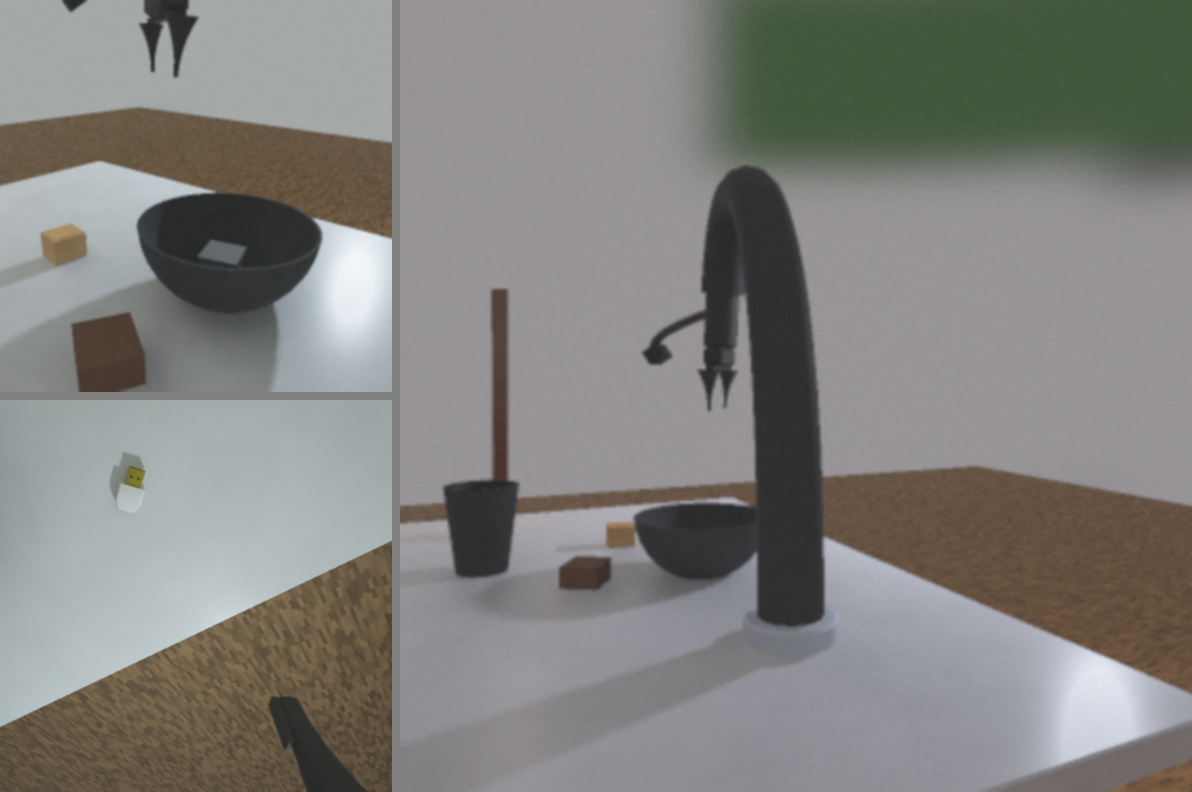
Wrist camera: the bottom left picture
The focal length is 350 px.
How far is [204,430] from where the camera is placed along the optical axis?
239mm

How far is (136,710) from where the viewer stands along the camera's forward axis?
4.896 feet

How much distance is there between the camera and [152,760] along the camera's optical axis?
172.6cm

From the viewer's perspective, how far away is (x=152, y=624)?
0.329 meters

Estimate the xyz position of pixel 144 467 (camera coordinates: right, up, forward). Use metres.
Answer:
(-0.037, 0.091, 0.247)

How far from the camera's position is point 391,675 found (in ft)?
5.006

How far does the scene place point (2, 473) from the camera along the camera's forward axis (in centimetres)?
23.3

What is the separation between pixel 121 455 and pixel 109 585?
0.109 m

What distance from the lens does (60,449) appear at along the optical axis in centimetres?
23.0

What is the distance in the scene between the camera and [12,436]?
0.723 ft

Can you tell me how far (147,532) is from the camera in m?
0.275

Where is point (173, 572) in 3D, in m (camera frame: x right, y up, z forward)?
(-0.020, 0.020, 0.299)

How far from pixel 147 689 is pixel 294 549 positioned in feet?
4.039

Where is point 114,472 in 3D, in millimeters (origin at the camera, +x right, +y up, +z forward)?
(-58, 88, 245)

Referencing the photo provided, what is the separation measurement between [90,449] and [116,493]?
3.5 cm
